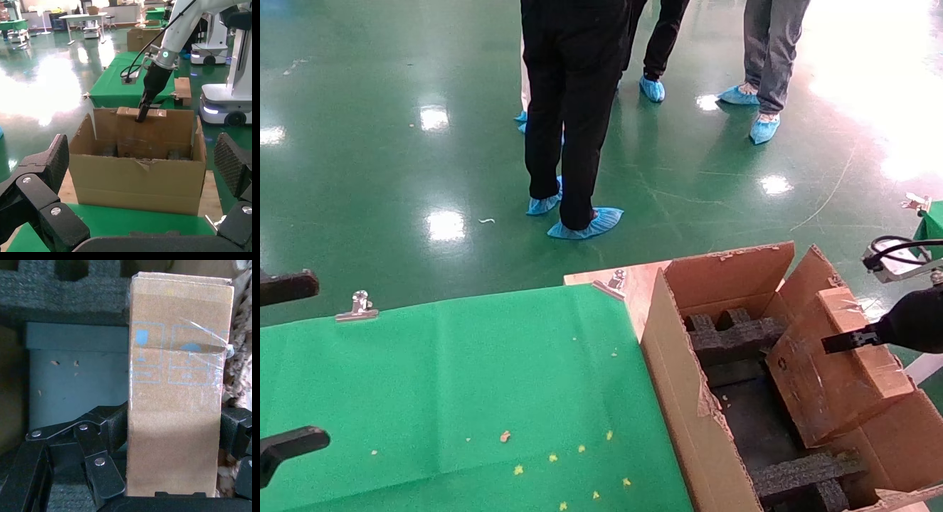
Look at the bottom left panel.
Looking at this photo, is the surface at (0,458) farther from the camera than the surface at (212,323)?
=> Yes.
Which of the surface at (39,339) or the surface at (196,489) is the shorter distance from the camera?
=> The surface at (196,489).
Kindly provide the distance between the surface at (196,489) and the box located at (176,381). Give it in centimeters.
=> 6.4 cm.
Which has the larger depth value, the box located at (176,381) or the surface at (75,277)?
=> The surface at (75,277).
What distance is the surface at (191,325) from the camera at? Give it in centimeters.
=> 11.5 cm.
